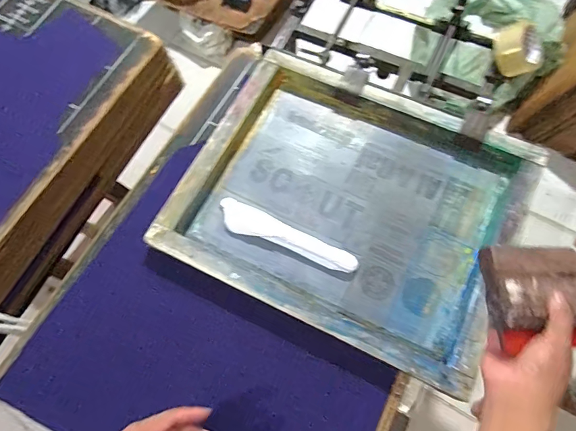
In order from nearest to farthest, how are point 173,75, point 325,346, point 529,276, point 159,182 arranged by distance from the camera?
1. point 529,276
2. point 325,346
3. point 159,182
4. point 173,75

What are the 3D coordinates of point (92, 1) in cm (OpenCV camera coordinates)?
(-97.6, -107.4, 191.6)

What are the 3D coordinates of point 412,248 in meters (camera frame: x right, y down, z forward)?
(0.223, 0.060, 0.687)

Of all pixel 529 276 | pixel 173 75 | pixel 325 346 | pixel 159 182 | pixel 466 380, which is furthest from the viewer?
pixel 173 75

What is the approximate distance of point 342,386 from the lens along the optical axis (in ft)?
2.056

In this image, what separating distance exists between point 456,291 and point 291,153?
39.7 centimetres

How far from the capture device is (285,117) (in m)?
0.800

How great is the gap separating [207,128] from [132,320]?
0.397 m

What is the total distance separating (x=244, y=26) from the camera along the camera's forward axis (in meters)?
1.762

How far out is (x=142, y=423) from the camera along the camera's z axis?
428 millimetres

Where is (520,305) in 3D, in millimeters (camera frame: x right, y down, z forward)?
(251, 97, 413)

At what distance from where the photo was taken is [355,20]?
1.865 meters

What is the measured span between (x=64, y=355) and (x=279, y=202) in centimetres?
45.5

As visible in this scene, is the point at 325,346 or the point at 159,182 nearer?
the point at 325,346

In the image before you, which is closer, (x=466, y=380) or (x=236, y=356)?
(x=466, y=380)

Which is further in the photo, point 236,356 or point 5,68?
point 5,68

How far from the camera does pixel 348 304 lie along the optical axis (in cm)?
65.5

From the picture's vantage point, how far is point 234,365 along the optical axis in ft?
2.147

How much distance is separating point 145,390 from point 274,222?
0.360m

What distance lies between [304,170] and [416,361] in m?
0.390

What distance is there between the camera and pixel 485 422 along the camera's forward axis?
0.388 meters

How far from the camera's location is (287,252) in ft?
2.243

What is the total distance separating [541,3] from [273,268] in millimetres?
1748
